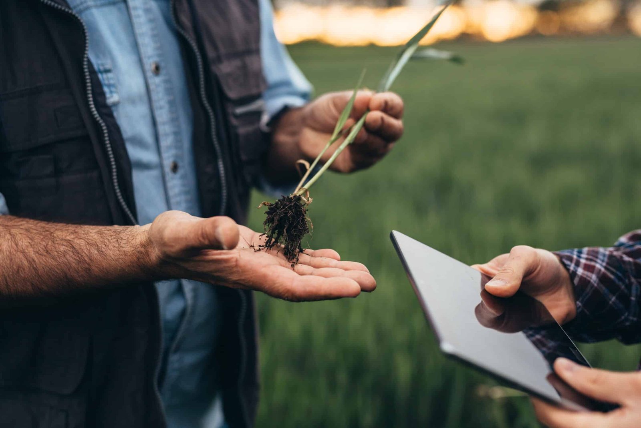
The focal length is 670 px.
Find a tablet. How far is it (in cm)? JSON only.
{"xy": [491, 327], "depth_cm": 46.4}
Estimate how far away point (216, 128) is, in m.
0.67
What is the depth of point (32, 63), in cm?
54.7
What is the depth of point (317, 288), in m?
0.49
